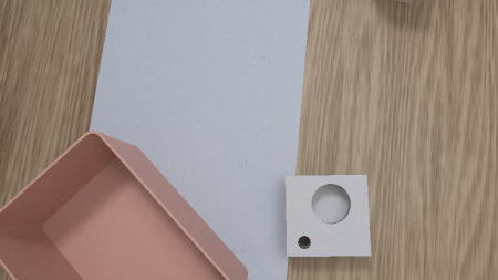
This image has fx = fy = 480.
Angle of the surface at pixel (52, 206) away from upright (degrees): 1 deg
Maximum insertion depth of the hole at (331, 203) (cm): 2.3 cm
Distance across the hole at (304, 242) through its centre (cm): 1.1 cm
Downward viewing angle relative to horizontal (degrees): 80 deg
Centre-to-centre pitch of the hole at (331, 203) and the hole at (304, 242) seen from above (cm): 4.0 cm
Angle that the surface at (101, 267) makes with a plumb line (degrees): 90 deg
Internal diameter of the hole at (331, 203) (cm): 3.4 cm
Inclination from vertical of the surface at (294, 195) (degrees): 90 deg
